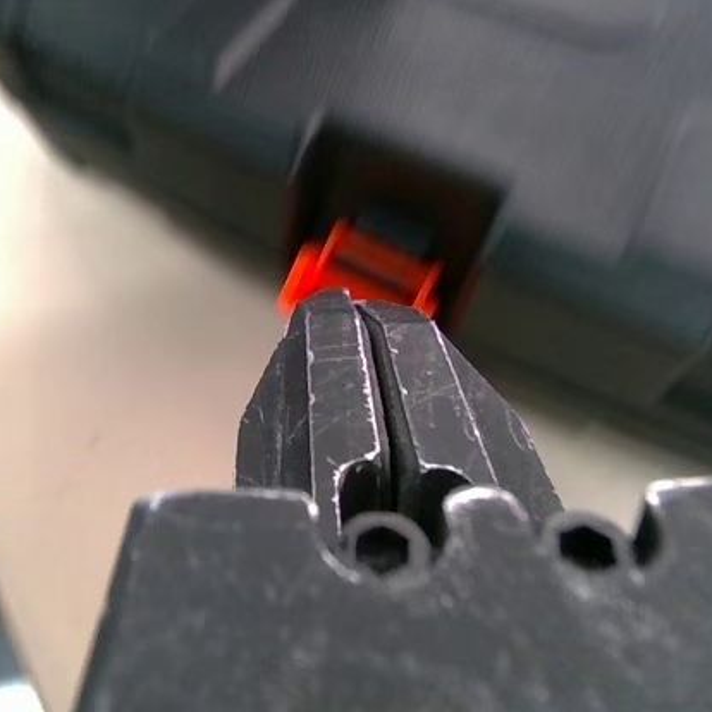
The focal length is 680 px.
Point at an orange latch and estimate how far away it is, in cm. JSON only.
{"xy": [360, 260], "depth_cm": 12.7}
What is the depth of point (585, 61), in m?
0.134
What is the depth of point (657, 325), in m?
0.114
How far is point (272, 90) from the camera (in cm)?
13.2
